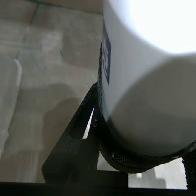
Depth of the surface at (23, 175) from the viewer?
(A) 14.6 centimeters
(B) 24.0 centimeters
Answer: (B) 24.0 centimeters
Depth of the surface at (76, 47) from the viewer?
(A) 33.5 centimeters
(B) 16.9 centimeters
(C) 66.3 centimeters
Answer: (A) 33.5 centimeters
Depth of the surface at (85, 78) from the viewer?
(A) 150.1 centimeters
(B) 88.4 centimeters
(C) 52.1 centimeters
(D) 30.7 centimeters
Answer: (D) 30.7 centimeters
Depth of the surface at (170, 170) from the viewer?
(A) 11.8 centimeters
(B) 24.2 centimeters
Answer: (B) 24.2 centimeters
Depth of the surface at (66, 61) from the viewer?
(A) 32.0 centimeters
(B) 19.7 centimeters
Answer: (A) 32.0 centimeters
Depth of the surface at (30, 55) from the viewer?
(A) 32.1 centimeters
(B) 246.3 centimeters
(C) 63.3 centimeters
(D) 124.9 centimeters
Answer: (A) 32.1 centimeters
